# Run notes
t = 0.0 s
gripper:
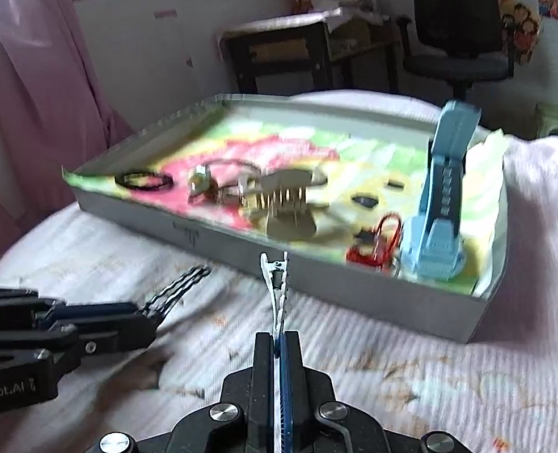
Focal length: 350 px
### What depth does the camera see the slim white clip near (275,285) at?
I'd estimate 14.4 centimetres.

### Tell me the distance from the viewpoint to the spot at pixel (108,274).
It's about 21.2 centimetres away.

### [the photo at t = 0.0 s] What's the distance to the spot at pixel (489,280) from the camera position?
About 16.7 centimetres from the camera.

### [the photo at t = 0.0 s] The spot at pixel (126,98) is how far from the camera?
The depth is 85.5 centimetres.

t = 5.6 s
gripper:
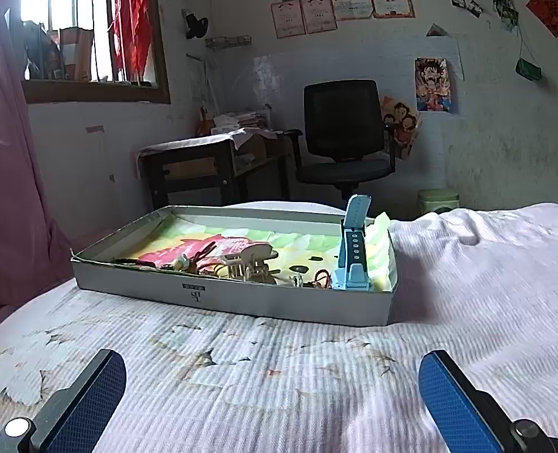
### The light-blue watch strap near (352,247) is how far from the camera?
About 33.4 centimetres from the camera.

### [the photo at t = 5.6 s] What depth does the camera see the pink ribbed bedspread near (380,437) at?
Roughly 15.2 centimetres.

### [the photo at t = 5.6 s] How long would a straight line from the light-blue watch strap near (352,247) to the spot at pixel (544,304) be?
Looks like 22.3 centimetres.

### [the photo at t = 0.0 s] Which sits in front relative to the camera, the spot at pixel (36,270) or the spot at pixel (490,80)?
Going with the spot at pixel (36,270).

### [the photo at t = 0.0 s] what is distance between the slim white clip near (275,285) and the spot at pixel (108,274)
About 13.2 centimetres apart.

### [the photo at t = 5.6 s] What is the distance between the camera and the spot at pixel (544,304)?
That's 28.1 centimetres.

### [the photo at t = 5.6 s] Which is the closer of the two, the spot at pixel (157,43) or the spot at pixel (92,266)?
The spot at pixel (92,266) is the nearer one.

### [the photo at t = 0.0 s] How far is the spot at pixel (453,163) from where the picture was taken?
Depth: 18.5 centimetres.

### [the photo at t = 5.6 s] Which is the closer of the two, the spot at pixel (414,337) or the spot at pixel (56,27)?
I'd say the spot at pixel (414,337).

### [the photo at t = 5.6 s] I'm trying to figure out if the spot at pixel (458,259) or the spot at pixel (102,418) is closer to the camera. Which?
The spot at pixel (102,418) is closer.

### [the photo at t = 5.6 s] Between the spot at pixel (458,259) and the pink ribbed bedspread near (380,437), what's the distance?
approx 35.4 centimetres

